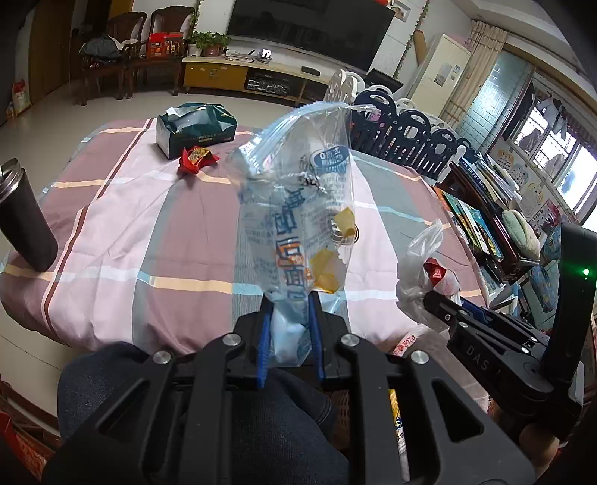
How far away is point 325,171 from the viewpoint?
106 mm

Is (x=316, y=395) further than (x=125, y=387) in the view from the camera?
Yes

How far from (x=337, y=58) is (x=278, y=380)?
9.535ft

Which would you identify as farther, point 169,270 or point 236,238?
point 236,238

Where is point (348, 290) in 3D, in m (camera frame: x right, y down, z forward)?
(0.086, 0.073, 0.318)

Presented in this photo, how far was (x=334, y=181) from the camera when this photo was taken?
11.1 centimetres

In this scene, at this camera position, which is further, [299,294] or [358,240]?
[358,240]

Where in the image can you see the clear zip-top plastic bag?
(298,208)

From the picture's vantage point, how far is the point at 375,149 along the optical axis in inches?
65.36

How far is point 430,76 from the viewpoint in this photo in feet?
5.821

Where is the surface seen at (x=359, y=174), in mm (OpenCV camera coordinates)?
(180, -168, 550)

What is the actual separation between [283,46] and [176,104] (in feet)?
4.327

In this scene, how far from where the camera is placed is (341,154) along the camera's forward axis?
0.113m

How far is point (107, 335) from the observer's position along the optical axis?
17.9cm

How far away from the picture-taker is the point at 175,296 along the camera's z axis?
24.2 centimetres

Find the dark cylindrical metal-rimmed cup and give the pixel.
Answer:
(22, 220)

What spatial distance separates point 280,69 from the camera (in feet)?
5.859

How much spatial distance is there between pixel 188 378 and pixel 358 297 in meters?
0.290

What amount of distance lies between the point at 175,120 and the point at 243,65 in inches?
76.28
